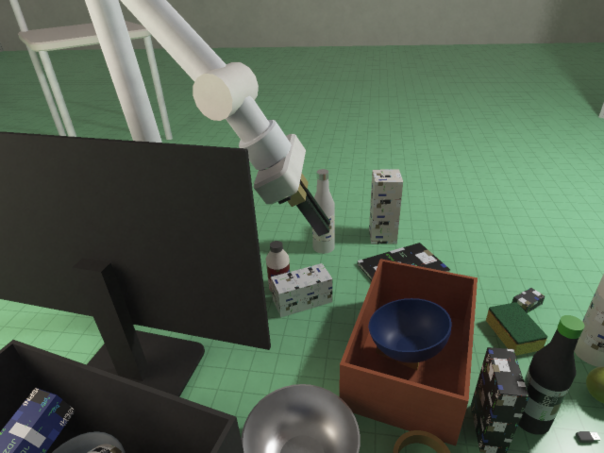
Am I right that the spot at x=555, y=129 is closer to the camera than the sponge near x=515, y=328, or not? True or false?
False
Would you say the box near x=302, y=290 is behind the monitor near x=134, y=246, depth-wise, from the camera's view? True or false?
True
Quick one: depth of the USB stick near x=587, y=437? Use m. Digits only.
0.689
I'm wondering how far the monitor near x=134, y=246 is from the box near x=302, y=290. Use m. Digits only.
0.398
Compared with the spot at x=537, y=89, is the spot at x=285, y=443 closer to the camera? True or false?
True
